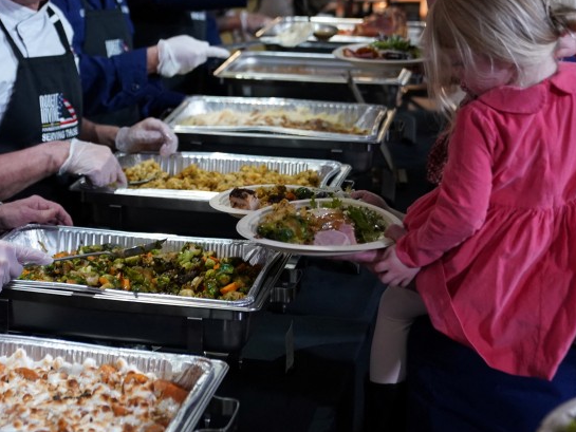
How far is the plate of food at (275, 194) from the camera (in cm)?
249.0
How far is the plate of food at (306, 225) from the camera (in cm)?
218.0
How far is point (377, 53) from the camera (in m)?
4.047
